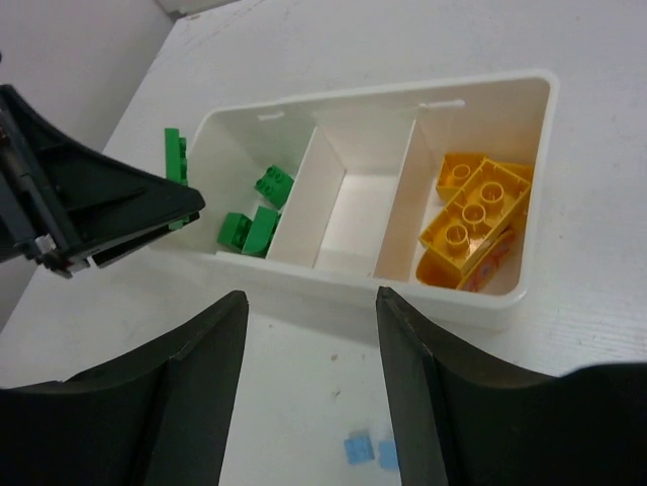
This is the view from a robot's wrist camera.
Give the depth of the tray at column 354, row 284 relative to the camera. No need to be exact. 0.22m
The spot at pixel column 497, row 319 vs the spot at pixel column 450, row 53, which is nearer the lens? The spot at pixel column 497, row 319
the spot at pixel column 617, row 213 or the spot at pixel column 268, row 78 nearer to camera The spot at pixel column 617, row 213
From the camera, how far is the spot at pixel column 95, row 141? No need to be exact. 0.71m
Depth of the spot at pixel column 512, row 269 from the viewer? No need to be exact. 0.27m
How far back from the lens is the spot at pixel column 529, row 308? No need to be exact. 0.26m
